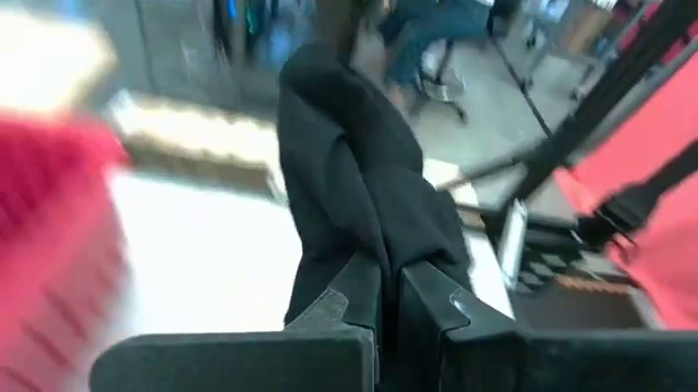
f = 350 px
1. The point at (x=493, y=254) is how far from the camera? Tell me briefly.
From where the picture was taken, the point at (x=493, y=254) is about 71.2 cm away.
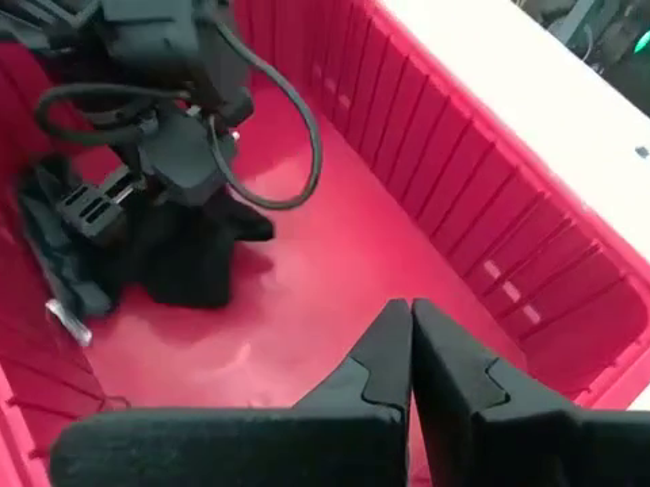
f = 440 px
2. The point at (x=72, y=39) is how far from the camera? Tell me briefly.
From where the picture was taken, the point at (x=72, y=39) is about 27.2 cm away.
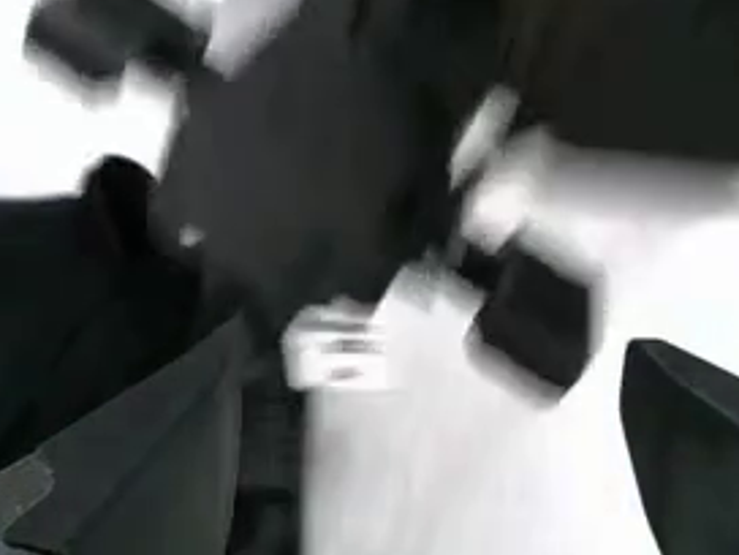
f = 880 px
3. The point at (x=120, y=480) is how far from the camera? Tell me briefly.
From where the picture was taken, the point at (x=120, y=480) is about 7.0 cm away.
